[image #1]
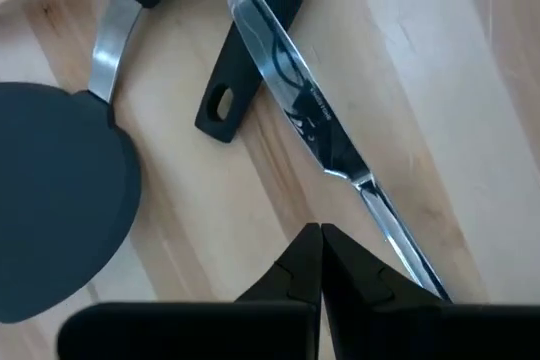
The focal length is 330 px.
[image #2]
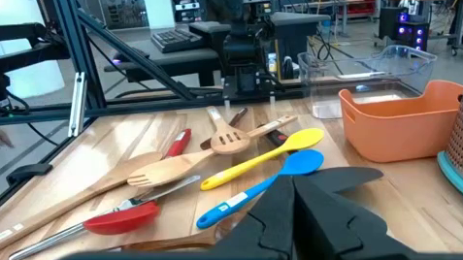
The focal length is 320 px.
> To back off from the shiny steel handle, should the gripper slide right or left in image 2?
right
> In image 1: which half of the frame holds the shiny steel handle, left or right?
right
